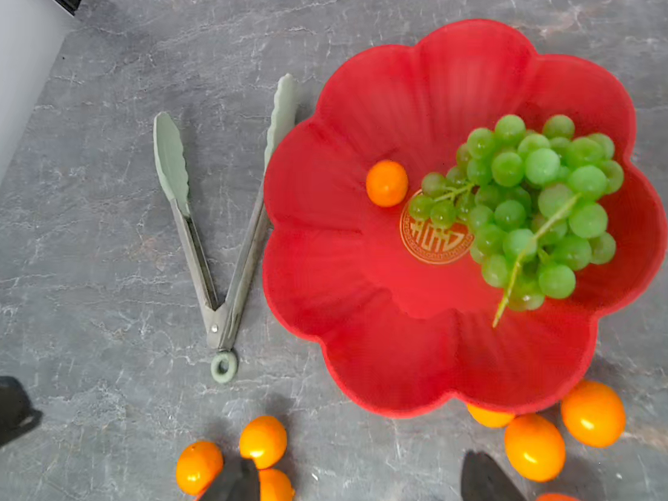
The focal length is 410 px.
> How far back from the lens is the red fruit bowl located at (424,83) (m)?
The red fruit bowl located at (424,83) sits about 0.310 meters away.
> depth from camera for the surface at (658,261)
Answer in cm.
That's 20.5 centimeters.
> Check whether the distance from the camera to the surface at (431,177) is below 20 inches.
yes
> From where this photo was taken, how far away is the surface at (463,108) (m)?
The surface at (463,108) sits about 0.310 meters away.
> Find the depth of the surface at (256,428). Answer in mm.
Its depth is about 294 millimeters.
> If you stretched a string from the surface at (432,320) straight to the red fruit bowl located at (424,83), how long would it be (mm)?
Estimated: 170 millimeters.
